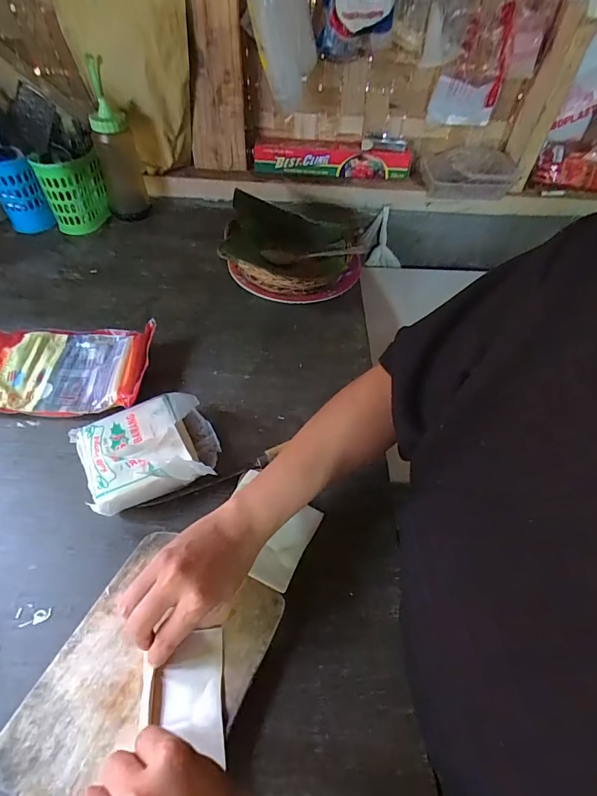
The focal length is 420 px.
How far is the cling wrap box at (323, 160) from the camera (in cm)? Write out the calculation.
Endpoints: (253, 159), (412, 162)
Physical span ≈ 32.6 cm
Span in the image = √((412 - 253)² + (162 - 159)²) = 159 px
Distance = focal length · physical span / span in the image = 420 · 32.6 / 159 = 86.1 cm
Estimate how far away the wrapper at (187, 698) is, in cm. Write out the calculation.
Endpoints: (220, 626), (223, 769)
Physical span ≈ 11.8 cm
Span in the image = √((223 - 220)² + (769 - 626)²) = 143 px
Distance = focal length · physical span / span in the image = 420 · 11.8 / 143 = 34.7 cm
